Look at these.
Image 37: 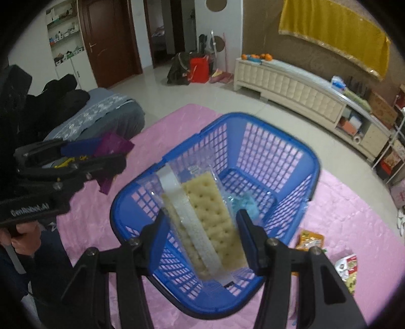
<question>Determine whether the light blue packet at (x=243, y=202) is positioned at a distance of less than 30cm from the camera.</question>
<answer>Yes</answer>
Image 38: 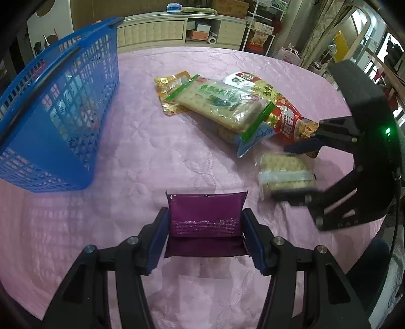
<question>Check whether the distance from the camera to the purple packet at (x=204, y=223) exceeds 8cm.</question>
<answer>Yes</answer>
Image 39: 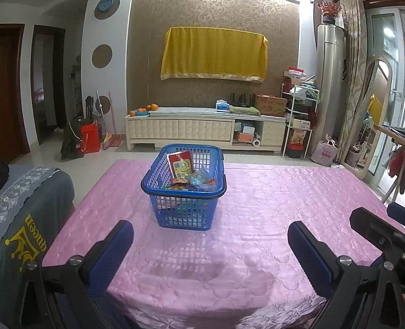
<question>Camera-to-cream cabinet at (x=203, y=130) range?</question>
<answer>181.7cm.</answer>
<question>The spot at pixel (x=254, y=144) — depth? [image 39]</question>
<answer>Around 188.9cm.</answer>
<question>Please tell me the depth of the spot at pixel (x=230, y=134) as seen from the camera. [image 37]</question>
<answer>27.3cm from the camera.</answer>
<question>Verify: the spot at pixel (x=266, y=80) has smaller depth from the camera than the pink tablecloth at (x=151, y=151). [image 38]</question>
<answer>No</answer>
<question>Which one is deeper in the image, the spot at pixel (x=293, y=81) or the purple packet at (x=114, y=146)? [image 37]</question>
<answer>The spot at pixel (x=293, y=81) sits farther back.</answer>
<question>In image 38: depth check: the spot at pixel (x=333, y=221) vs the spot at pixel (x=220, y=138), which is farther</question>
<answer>the spot at pixel (x=220, y=138)</answer>
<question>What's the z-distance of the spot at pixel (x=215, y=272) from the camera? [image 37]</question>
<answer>Somewhere near 9.3cm.</answer>
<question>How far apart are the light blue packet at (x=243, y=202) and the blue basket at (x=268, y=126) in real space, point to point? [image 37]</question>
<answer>About 12.9cm apart.</answer>
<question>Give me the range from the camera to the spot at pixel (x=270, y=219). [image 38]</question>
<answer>That's 16.1cm.</answer>
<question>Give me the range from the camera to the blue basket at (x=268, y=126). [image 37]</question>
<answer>That's 23.1cm.</answer>
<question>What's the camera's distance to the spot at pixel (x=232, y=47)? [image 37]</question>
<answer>The spot at pixel (x=232, y=47) sits about 140.5cm away.</answer>
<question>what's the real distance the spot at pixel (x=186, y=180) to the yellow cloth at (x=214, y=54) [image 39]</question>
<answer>roughly 170.3cm</answer>
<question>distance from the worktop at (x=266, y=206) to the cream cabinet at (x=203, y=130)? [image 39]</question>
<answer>Around 140.2cm.</answer>
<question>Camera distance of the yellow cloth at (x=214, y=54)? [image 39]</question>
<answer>171.1cm or so.</answer>
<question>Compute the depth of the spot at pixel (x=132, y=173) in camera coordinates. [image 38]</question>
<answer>The camera is 16.1cm from the spot at pixel (x=132, y=173).</answer>
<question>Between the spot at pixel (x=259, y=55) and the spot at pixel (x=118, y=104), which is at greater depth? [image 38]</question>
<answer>The spot at pixel (x=259, y=55) is further away.</answer>
